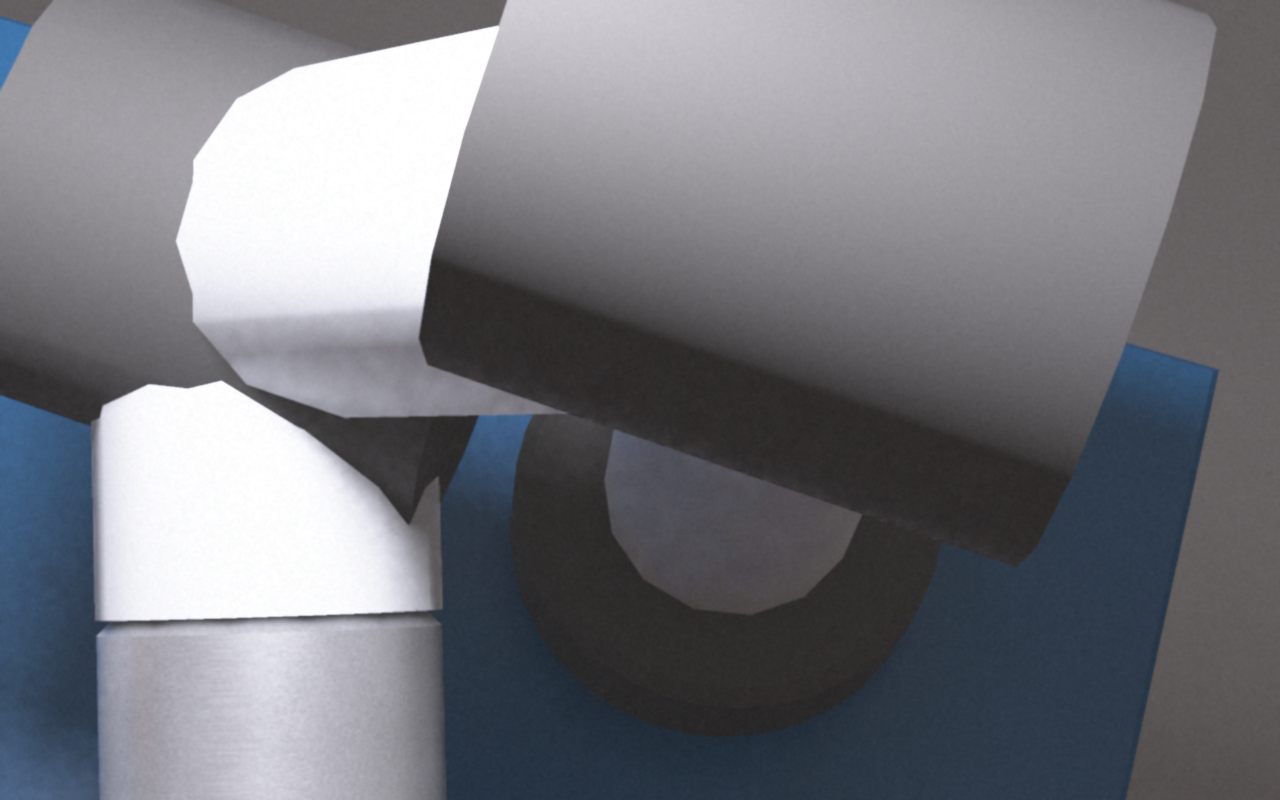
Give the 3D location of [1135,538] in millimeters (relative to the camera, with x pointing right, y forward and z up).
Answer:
(135, 764, -38)

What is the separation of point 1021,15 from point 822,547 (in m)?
0.308

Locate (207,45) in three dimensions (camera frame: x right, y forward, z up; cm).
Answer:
(-8.0, 51.5, 6.5)

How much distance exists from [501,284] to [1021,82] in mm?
76

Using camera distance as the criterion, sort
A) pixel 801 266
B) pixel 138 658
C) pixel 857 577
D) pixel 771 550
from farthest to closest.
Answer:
pixel 857 577 > pixel 771 550 > pixel 138 658 > pixel 801 266

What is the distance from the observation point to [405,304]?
1.465 ft

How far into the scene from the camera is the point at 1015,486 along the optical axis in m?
0.384

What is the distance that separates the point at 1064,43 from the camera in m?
0.379

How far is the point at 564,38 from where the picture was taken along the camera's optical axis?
373mm

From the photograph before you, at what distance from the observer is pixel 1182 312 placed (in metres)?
1.747

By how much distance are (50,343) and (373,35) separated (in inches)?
50.68

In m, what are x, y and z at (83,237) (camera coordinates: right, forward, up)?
(-0.100, 0.500, 0.029)

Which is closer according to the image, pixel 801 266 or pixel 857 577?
pixel 801 266

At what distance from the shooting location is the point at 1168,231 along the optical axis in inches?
69.63

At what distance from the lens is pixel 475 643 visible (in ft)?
2.419

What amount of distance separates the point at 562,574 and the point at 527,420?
0.218 feet

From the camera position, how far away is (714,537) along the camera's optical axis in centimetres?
66.0

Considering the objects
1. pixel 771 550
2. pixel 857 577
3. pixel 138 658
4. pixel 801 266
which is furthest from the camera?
pixel 857 577

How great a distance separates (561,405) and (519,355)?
0.019m

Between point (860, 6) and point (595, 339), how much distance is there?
0.191 ft

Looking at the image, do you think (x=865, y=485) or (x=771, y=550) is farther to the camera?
(x=771, y=550)

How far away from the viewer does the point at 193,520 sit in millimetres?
506

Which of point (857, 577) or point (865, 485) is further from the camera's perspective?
point (857, 577)
